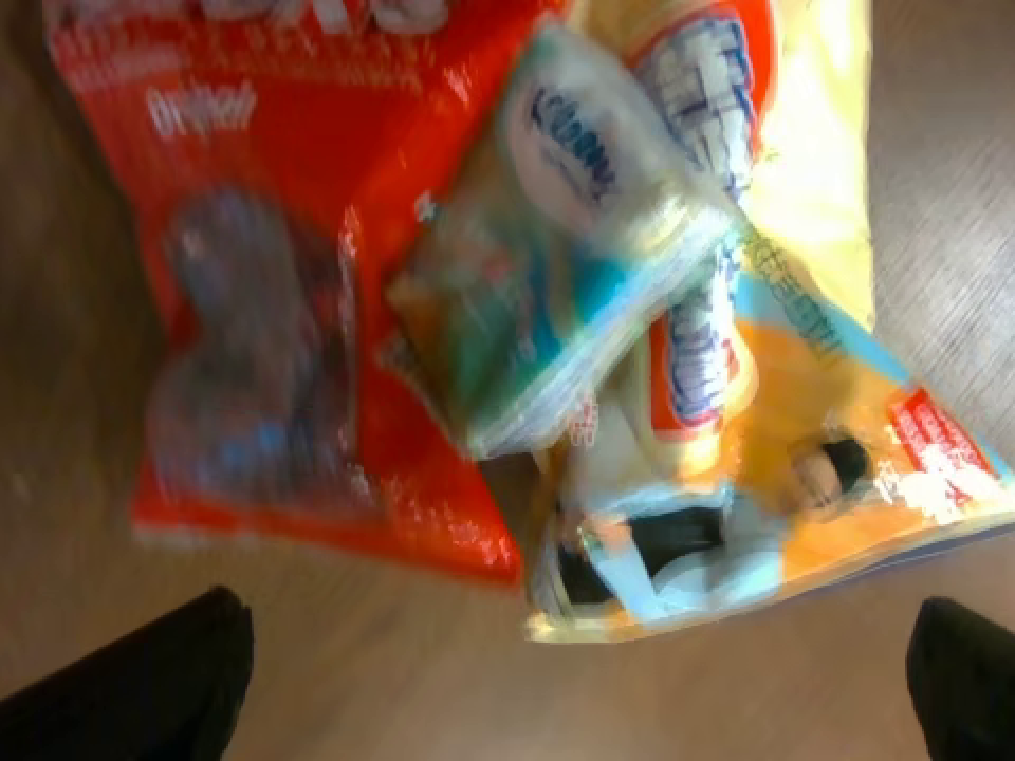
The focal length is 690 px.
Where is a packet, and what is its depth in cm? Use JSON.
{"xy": [580, 231], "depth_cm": 11.3}
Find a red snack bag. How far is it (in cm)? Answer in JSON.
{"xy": [284, 134], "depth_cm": 11.7}
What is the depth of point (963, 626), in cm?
8.3
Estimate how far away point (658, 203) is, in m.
0.11
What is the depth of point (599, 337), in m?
0.12
